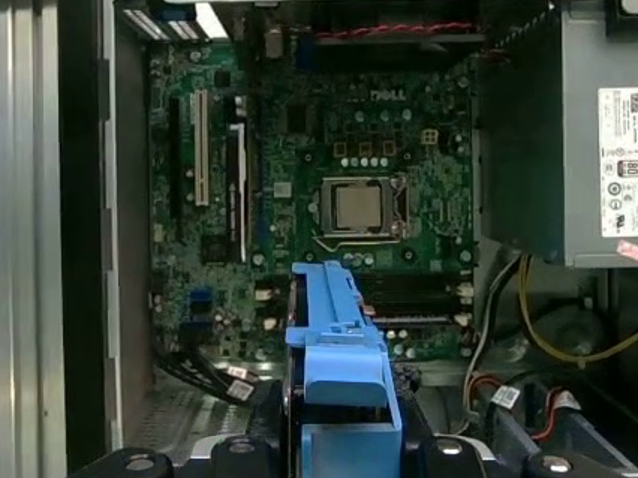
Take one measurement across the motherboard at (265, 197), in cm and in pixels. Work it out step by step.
Physical span ≈ 24.0 cm
Opposite edges: (153, 199), (472, 196)
Apparent span = √((472 − 153)² + (199 − 196)²) = 319 px
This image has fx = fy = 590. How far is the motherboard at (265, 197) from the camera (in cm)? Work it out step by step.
Depth = focal length × physical span ÷ apparent span = 590 × 24.0 ÷ 319 = 44.4 cm
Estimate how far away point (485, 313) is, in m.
0.44
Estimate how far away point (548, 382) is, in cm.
44.2
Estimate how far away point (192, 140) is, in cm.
44.4
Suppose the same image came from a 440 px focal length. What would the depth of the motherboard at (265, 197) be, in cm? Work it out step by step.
Depth = focal length × physical span ÷ apparent span = 440 × 24.0 ÷ 319 = 33.1 cm
